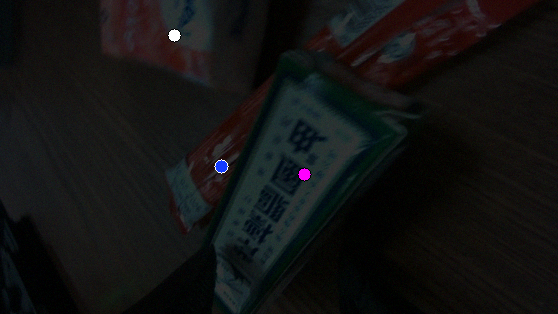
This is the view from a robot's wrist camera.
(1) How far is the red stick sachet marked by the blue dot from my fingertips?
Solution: 4.3 cm.
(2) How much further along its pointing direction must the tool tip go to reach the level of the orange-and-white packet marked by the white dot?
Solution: 2.9 cm.
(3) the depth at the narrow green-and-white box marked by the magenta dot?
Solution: 6.9 cm.
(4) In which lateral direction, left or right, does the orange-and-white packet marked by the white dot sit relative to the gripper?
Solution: Left.
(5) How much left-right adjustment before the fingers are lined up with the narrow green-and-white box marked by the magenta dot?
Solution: 0.7 cm to the right.
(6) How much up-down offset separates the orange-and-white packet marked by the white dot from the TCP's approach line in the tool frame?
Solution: 6.9 cm up.
